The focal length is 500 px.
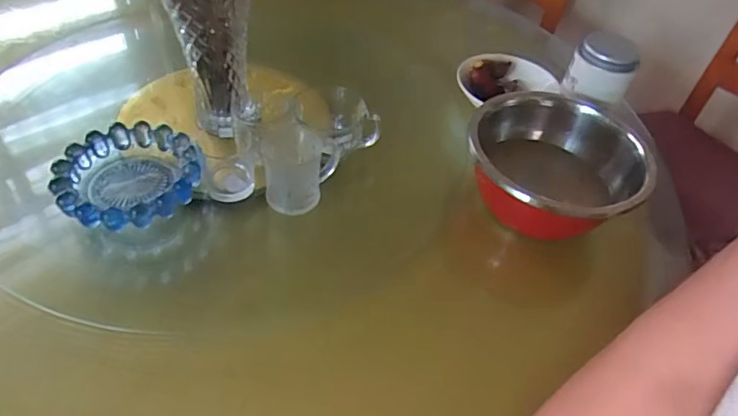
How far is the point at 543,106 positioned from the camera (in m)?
0.78

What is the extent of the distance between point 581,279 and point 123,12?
2208 millimetres

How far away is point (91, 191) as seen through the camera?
0.68 metres

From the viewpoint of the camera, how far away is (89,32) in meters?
2.24

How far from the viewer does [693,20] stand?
1386mm

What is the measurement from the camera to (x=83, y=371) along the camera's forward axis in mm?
542

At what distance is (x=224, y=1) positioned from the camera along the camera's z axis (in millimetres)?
648

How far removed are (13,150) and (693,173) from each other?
8.358 ft

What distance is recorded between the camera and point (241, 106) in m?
0.75

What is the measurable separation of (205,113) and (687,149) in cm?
131.1

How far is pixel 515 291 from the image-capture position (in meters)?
0.80

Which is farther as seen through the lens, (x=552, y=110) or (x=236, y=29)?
(x=552, y=110)

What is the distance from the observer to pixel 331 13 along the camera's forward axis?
1.29m

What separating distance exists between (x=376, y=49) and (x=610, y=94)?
0.62 metres

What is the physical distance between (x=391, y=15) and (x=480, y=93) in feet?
1.49

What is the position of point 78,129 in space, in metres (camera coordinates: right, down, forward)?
(-1.334, -0.362, 2.304)

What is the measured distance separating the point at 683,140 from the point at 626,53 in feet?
0.97

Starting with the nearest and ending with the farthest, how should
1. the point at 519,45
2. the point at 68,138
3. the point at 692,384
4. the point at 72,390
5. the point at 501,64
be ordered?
1. the point at 692,384
2. the point at 72,390
3. the point at 501,64
4. the point at 519,45
5. the point at 68,138

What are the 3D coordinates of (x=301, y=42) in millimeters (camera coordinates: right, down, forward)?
(-171, -419, 1270)

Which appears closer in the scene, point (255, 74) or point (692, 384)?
point (692, 384)

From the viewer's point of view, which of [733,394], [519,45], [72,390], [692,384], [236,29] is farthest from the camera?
[519,45]

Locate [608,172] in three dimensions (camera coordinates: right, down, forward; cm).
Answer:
(34.2, -5.1, 71.7)

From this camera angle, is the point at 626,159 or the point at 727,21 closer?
the point at 626,159
